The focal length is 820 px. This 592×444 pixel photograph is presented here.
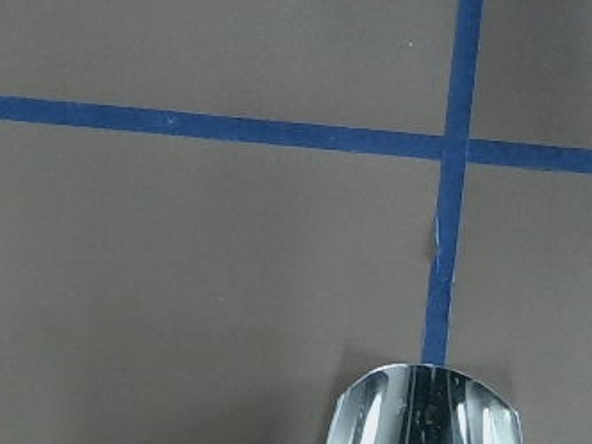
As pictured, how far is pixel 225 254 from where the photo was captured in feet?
1.12

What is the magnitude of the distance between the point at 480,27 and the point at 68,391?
22.7cm

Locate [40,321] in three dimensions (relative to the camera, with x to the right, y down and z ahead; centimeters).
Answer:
(-10.6, 4.2, 34.8)

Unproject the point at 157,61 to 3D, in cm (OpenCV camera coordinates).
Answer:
(-5.7, -6.6, 35.1)

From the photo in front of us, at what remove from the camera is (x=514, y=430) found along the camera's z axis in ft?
1.03

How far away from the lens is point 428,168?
33.8 centimetres

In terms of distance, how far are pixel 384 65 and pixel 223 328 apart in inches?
5.01

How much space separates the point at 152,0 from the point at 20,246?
11.6cm

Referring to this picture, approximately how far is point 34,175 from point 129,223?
4.5 centimetres

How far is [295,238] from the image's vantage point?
34.1 centimetres

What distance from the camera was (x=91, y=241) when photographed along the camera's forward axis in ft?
1.14

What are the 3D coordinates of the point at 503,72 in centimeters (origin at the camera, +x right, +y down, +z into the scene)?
(8.5, -6.1, 33.8)

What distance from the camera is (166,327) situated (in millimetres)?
343

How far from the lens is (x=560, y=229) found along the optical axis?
0.33 meters

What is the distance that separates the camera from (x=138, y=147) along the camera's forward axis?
1.146 ft

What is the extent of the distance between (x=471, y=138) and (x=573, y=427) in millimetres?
125

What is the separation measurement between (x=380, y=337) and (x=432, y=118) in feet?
0.30

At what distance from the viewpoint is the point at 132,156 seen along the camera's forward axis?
1.146 feet
